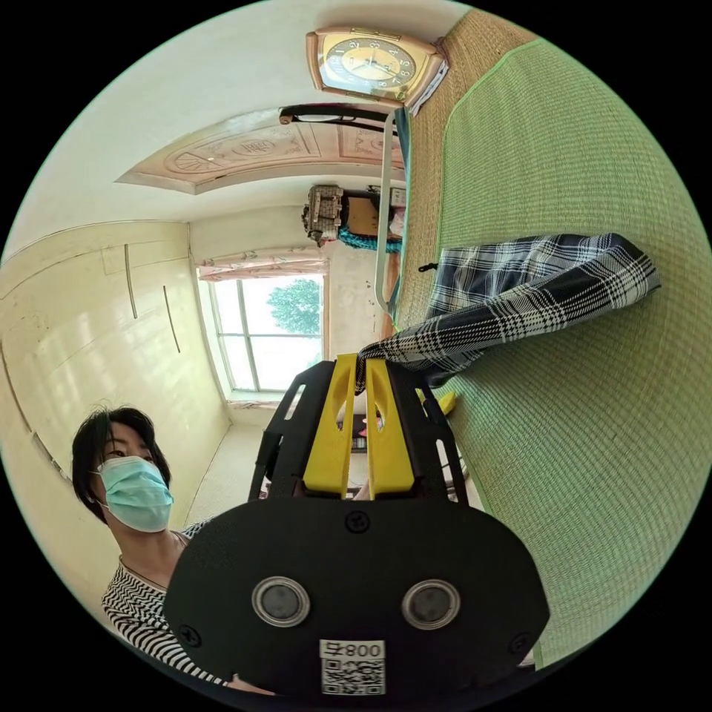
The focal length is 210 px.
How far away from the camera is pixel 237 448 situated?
3239 millimetres

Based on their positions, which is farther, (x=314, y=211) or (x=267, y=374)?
(x=267, y=374)

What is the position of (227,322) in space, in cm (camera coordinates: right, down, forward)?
(-212.5, -65.1, 291.7)

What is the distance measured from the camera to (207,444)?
286.5cm

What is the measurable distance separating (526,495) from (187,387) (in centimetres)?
361.1

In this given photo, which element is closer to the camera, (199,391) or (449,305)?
(449,305)

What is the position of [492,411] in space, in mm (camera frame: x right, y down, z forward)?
(174, 63, 235)

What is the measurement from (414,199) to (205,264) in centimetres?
297.1

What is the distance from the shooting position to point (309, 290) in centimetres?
269.7

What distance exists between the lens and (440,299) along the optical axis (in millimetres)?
347

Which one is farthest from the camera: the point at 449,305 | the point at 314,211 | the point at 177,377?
the point at 177,377

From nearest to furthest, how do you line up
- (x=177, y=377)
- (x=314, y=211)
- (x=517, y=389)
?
(x=517, y=389) < (x=314, y=211) < (x=177, y=377)

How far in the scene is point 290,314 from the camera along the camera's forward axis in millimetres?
2879

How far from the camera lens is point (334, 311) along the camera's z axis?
279.0cm

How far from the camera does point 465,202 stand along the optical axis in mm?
278

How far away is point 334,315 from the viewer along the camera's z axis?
282.2cm

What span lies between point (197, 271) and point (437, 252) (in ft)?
10.845

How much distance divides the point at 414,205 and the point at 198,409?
12.279 feet

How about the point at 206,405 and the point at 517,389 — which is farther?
the point at 206,405

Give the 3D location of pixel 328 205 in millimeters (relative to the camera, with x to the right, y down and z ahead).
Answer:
(-269, -1379, 1506)

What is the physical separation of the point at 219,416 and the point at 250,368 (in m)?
1.142

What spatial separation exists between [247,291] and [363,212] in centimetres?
197.0

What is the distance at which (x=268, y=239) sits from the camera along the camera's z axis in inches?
85.32
